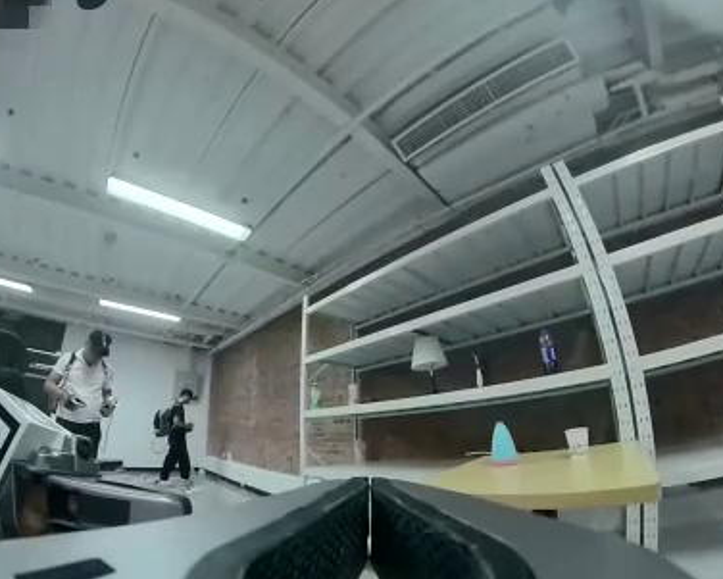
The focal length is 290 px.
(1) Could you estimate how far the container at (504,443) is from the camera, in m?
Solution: 0.787 m, roughly.
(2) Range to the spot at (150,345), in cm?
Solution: Approximately 504.5 cm.
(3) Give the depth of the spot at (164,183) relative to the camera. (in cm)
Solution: Looks like 223.6 cm.
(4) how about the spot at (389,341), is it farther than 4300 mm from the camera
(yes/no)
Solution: No.
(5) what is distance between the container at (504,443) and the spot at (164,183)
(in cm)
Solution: 296.4 cm
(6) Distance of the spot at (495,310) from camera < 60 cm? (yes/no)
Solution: No.
